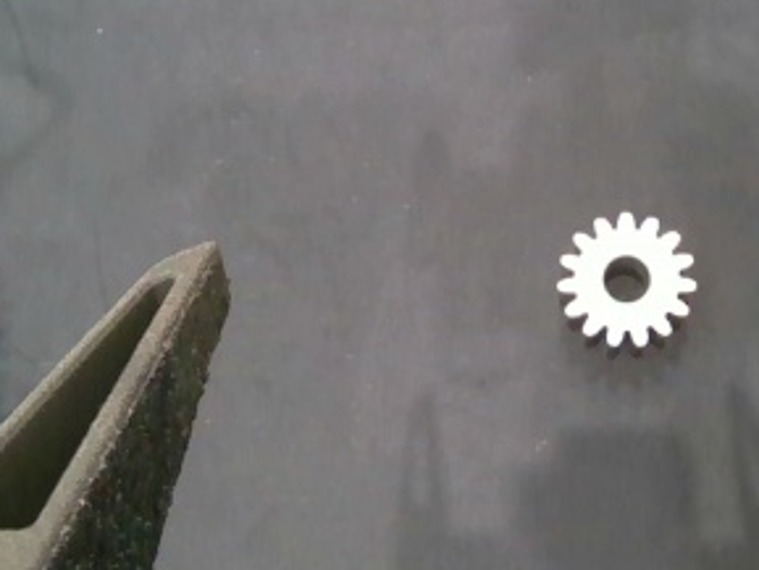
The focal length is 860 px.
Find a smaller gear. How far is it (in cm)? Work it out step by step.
Pixel: (626, 282)
Edge pixels: (569, 269), (690, 294)
Size in pixels = √((690 − 569)² + (294 − 269)²) = 124 px
True size ≈ 3.8 cm
Distance = focal length × true size ÷ size in pixels = 860 × 3.8 ÷ 124 = 26.4 cm
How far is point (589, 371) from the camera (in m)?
0.289
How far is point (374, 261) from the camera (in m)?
0.302
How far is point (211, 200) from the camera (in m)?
0.311
